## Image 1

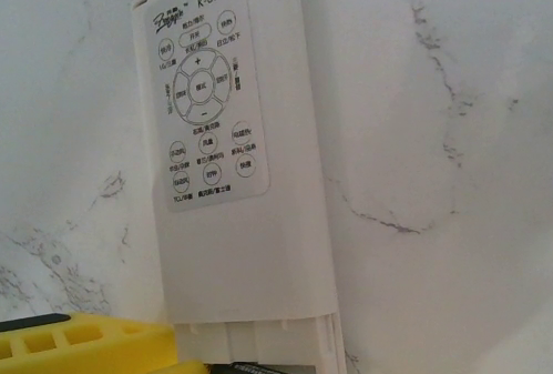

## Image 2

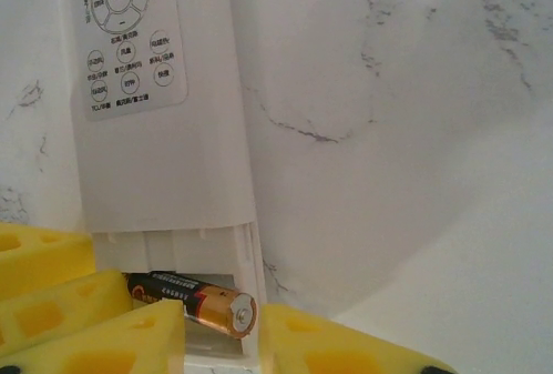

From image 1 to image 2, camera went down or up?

down

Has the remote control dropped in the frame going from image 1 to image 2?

no

